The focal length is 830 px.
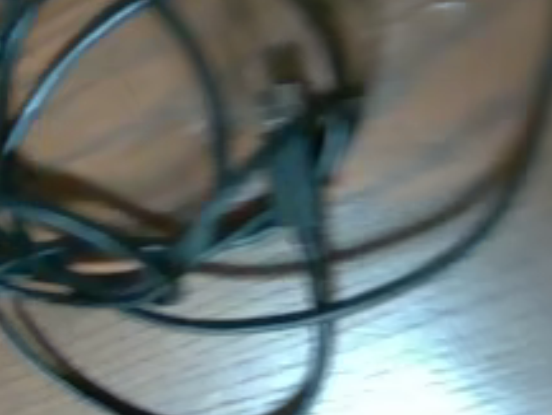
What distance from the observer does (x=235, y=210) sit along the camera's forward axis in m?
0.250

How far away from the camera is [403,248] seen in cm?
24.3

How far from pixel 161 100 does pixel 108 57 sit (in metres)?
0.021

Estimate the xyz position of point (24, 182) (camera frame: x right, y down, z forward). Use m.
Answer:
(-0.083, -0.008, 0.264)

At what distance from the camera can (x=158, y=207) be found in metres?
0.256

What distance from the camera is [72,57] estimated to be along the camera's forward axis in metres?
0.249

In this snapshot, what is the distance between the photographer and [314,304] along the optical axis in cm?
25.3

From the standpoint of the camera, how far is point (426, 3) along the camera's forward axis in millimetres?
224

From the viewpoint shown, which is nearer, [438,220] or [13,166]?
[438,220]

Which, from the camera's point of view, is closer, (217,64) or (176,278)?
(217,64)

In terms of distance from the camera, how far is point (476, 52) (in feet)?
0.737

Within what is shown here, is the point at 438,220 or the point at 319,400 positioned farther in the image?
the point at 319,400

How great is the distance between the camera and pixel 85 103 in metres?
0.252

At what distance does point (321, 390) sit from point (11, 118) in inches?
5.17

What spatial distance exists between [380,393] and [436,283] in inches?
1.58

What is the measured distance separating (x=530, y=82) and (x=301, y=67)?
6.0 cm

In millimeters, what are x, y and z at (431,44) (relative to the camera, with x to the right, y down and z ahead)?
(40, -43, 227)

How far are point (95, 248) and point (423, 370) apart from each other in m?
0.109

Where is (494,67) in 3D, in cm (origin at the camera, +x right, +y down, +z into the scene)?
(5.6, -3.6, 22.5)

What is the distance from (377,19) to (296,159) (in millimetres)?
45

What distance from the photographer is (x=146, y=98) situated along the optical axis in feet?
0.812
